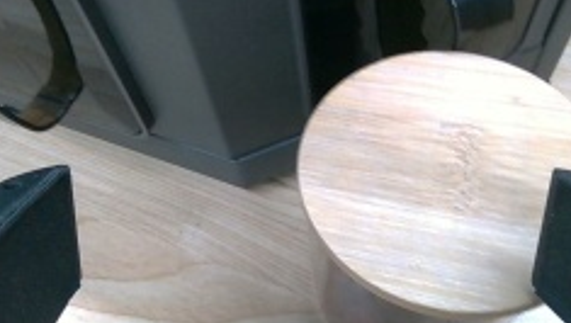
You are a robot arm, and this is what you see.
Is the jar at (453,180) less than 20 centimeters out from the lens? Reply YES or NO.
YES
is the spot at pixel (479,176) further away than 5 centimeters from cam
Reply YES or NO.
YES
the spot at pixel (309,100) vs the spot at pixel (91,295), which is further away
spot at pixel (91,295)
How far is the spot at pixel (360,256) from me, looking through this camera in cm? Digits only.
10.9
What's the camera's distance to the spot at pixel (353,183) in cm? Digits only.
11.8
